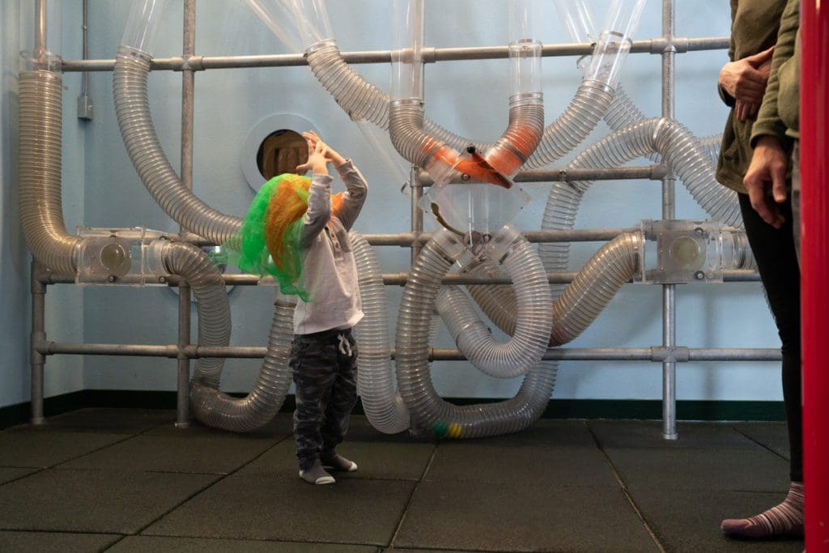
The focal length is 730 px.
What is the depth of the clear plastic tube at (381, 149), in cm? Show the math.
Endpoints: (360, 120), (407, 189)
True size: about 34.5 cm
Size in pixels = sqrt((407 - 360)^2 + (189 - 120)^2) = 83 px
Distance = focal length * true size / size in pixels = 730 * 34.5 / 83 = 303.4 cm
